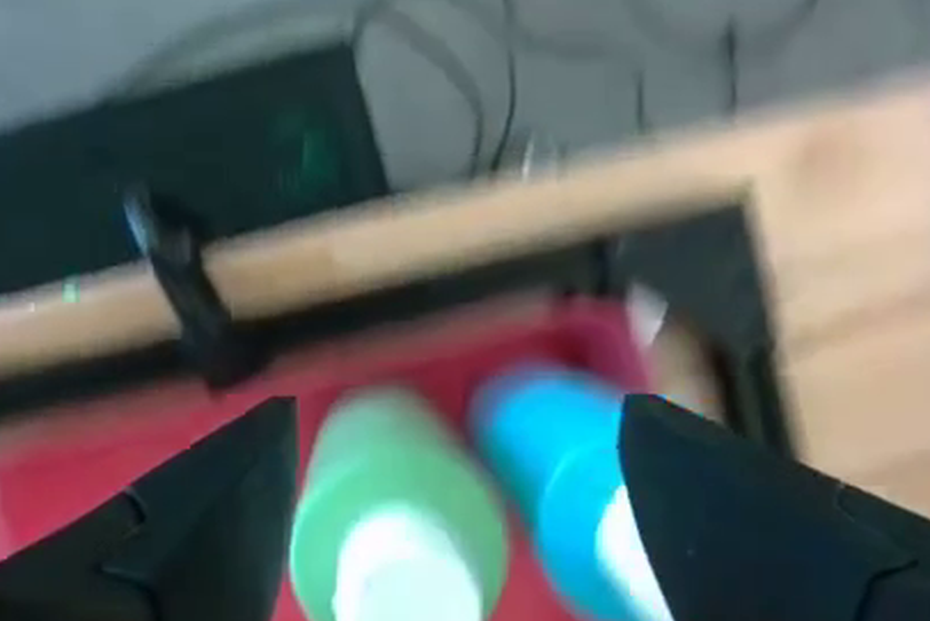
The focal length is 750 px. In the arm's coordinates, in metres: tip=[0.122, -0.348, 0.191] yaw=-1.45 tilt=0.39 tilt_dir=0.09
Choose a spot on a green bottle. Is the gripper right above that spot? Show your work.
Green bottle: pixel (397, 548)
Spot straight below the gripper: (426, 367)
Offset right in the picture ~ -0.011 m
Offset up in the picture ~ -0.027 m
Picture right, in the arm's axes = (cos(yaw), sin(yaw)) = (cos(-1.45), sin(-1.45)) = (0.121, -0.993)
Picture up, in the arm's axes = (-sin(yaw), cos(yaw)) = (0.993, 0.121)
Move = offset right * picture right + offset up * picture up = -0.011 * (0.121, -0.993) + (-0.027) * (0.993, 0.121) = (-0.028, 0.008) m
Target = tip + move = (0.122, -0.348) + (-0.028, 0.008) = (0.094, -0.340) m
Distance to move = sqrt((-0.028)**2 + 0.008**2) = 0.029 m
Lined up (within 0.02 m)? 0.029 >= 0.02, so no
